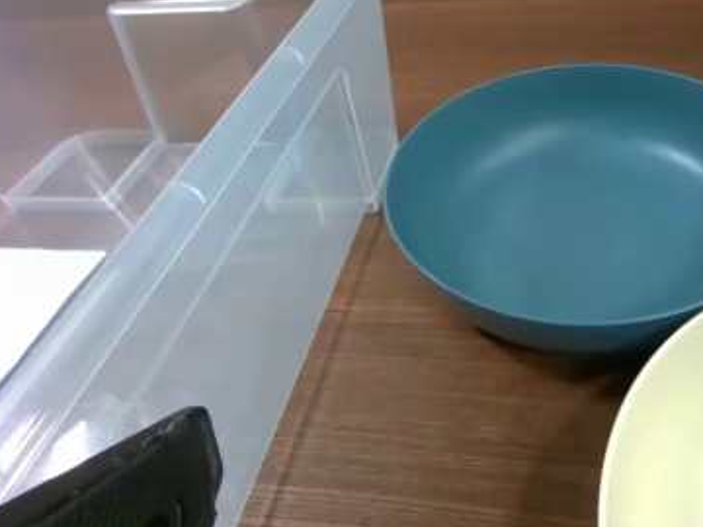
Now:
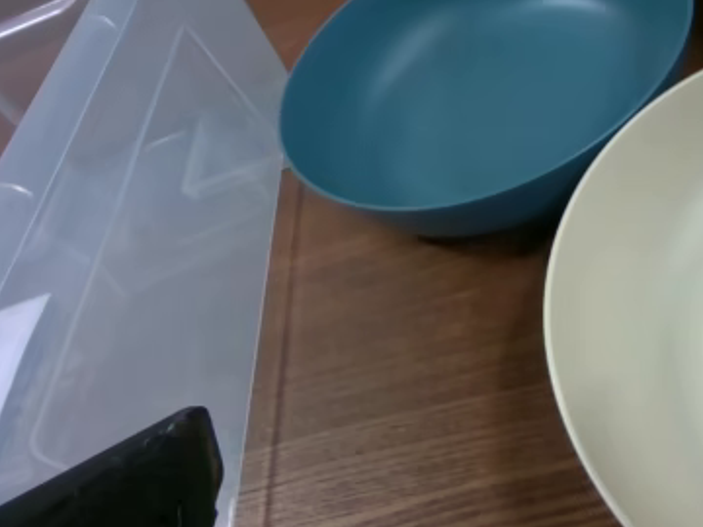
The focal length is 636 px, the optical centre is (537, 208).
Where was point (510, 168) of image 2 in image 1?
[580, 292]
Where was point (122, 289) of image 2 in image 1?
[222, 300]
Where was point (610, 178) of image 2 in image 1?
[691, 348]
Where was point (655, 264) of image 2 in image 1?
out of view
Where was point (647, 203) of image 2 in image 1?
out of view
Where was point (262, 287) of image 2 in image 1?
[315, 323]
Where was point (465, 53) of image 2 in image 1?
[565, 167]
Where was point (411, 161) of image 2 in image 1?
[488, 250]
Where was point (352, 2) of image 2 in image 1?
[482, 89]
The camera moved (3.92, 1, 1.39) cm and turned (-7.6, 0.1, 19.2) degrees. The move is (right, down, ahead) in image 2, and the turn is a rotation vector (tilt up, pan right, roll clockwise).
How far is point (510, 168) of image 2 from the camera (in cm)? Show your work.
Match in image 1: (580, 292)
Lens distortion: small
Corrected for the turn = (580, 292) rotated by (7.6, -0.1, -19.2) degrees = (590, 190)
Disparity in x = 590 − 510 = 80 px
Pixels from centre = 590 − 537 = 53 px
Depth = (focal length × move right − pixels from centre × move ahead) / disparity = (636 × 3.92 − 53 × 1.39) / 80 = (2493.12 − 73.67) / 80 = 2419.45 / 80 = 30.2 cm
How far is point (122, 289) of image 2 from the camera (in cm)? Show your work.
Match in image 1: (222, 300)
Lens distortion: small
Corrected for the turn = (222, 300) rotated by (7.6, -0.1, -19.2) degrees = (260, 313)
Disparity in x = 260 − 122 = 138 px
Pixels from centre = 260 − 537 = -277 px
Depth = (focal length × move right − pixels from centre × move ahead) / disparity = (636 × 3.92 − (-277) × 1.39) / 138 = (2493.12 − (-385.03)) / 138 = 2878.15 / 138 = 20.9 cm
